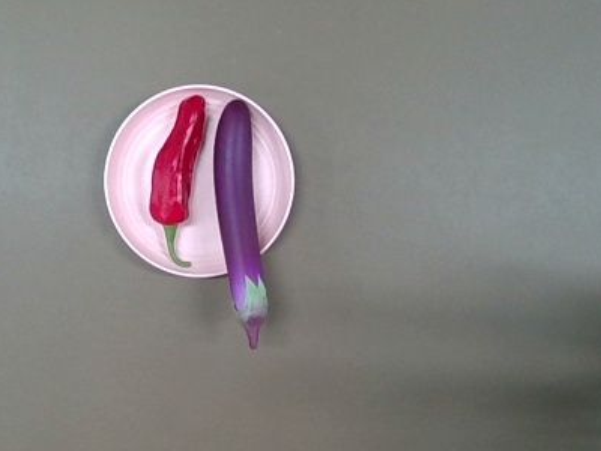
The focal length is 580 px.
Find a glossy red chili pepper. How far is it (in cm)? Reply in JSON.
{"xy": [173, 172], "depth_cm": 59.4}
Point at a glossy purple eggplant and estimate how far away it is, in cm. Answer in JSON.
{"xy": [233, 134], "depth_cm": 58.3}
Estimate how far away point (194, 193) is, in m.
0.628
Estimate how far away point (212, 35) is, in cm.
61.4
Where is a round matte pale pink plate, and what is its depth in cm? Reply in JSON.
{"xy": [137, 143], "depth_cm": 61.1}
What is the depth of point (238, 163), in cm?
58.4
